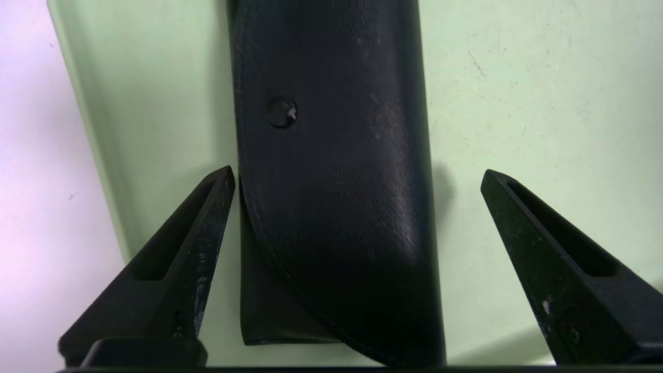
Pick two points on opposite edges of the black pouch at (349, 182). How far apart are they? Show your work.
Real size ≈ 5.9 cm
Opposite edges: (241, 186), (431, 179)
Apparent size = sqrt((431 - 241)^2 + (186 - 179)^2) = 190 px
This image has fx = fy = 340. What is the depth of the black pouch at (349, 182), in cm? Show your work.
Distance from the camera = focal length * real size / apparent size = 340 * 5.9 / 190 = 10.6 cm
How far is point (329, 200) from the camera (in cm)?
10.0
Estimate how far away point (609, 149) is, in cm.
14.8
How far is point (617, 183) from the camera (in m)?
0.148
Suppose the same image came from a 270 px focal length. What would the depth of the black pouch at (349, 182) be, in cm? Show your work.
Distance from the camera = focal length * real size / apparent size = 270 * 5.9 / 190 = 8.4 cm
